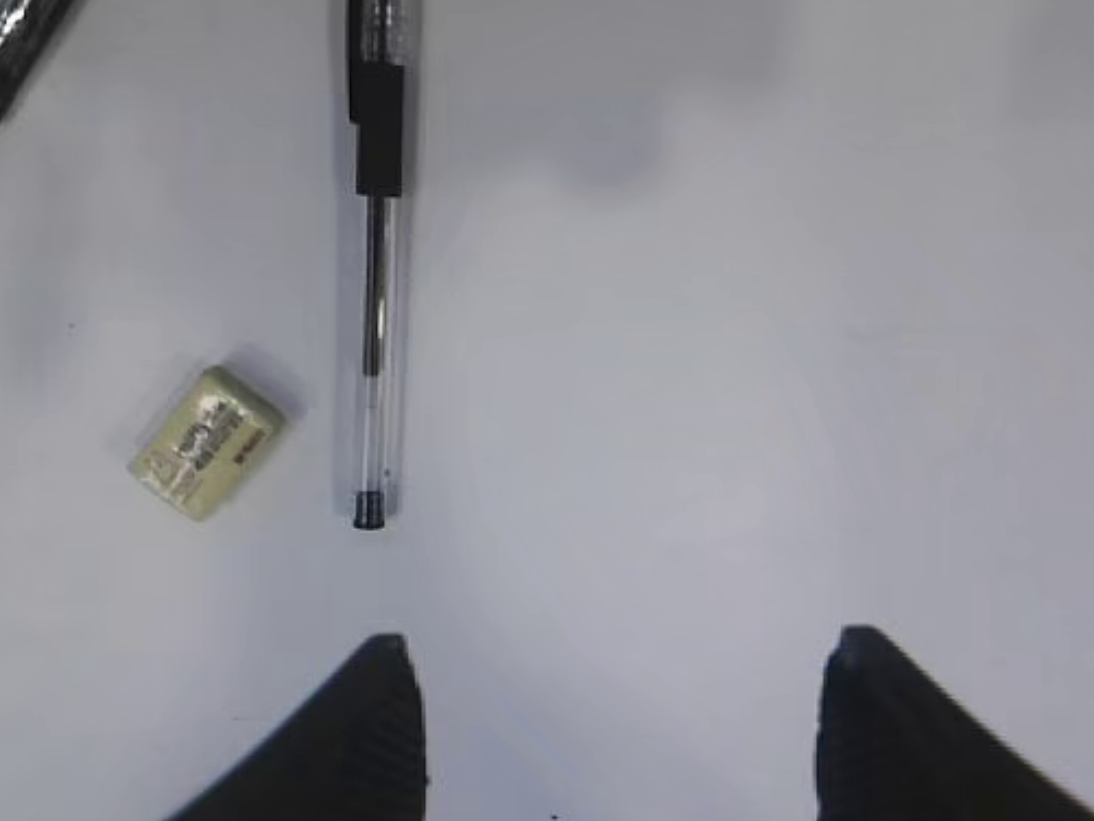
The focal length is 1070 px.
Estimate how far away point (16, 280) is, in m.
0.262
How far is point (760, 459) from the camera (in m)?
0.276
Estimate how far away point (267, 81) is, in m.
0.253
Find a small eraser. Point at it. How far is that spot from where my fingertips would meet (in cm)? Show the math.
Where the fingertips would meet: at (616, 661), depth ~ 12.1 cm
Small eraser: at (221, 429), depth ~ 26.0 cm
Forward = object depth - fingertip depth = 26.0 - 12.1 = 13.9 cm
Right of the fingertips ~ -9.7 cm
Down from the fingertips ~ -2.7 cm
Distance = sqrt(forward**2 + right**2 + down**2) = sqrt(13.9**2 + (-9.7)**2 + (-2.7)**2) = 17.2 cm
